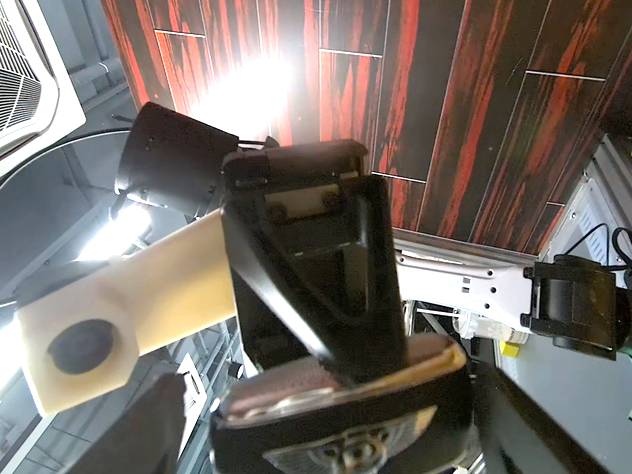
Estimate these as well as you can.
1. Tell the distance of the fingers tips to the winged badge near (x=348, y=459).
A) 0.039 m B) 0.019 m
B
